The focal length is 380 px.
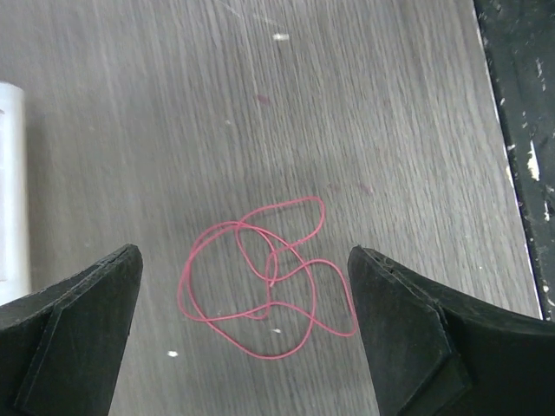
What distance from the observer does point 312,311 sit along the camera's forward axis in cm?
19.9

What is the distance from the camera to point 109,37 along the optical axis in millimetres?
219

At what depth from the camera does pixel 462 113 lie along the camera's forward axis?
0.623 ft

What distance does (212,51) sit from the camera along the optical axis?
0.210m

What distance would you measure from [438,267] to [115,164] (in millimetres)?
187

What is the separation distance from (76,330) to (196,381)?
137 millimetres

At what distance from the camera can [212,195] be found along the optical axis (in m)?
0.208

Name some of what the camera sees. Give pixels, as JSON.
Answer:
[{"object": "loose pink cable", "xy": [264, 273]}]

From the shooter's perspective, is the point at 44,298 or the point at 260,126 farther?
the point at 260,126

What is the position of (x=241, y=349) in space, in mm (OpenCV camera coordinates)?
(-20, 78, 204)

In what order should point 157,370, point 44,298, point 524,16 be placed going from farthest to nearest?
1. point 157,370
2. point 524,16
3. point 44,298

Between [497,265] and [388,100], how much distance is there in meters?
0.098

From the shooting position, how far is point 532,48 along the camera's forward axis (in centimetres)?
18.5

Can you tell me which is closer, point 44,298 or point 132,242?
point 44,298

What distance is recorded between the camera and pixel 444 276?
19.0 cm

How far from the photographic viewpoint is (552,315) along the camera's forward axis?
0.599 ft

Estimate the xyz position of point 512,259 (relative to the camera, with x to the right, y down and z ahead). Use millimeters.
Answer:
(113, 25, 186)

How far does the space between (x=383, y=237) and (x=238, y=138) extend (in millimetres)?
94
